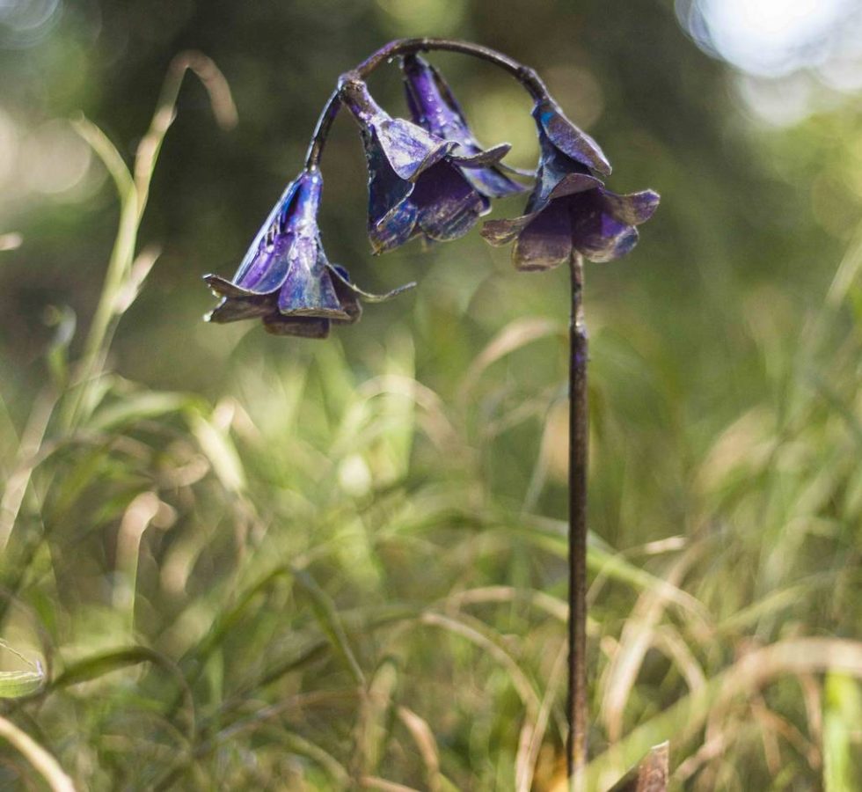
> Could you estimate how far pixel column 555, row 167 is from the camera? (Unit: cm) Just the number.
49.1
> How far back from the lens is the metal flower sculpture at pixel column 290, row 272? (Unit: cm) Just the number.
49.3
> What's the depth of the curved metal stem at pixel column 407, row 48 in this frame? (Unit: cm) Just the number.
51.5
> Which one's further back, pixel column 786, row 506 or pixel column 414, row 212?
pixel column 786, row 506
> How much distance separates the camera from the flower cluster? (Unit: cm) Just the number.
50.9
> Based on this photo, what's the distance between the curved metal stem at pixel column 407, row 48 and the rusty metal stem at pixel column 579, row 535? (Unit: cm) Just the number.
19.1
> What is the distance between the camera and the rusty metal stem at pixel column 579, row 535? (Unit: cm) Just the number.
51.4
